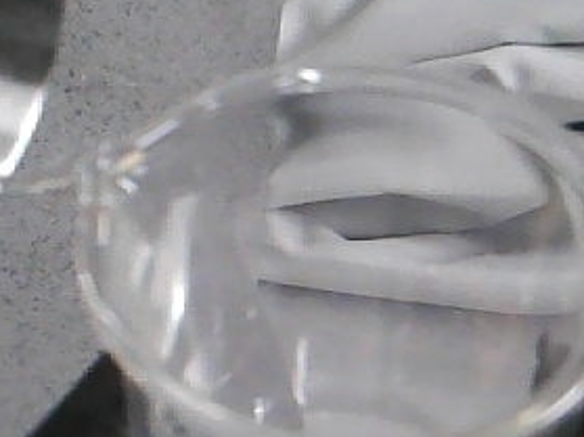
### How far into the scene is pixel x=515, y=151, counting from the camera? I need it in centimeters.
13.3 cm

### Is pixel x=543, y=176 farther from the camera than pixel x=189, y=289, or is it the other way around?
pixel x=543, y=176

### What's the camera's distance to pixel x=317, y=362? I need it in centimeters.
11.5 cm

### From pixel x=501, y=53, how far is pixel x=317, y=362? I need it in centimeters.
43.6 cm

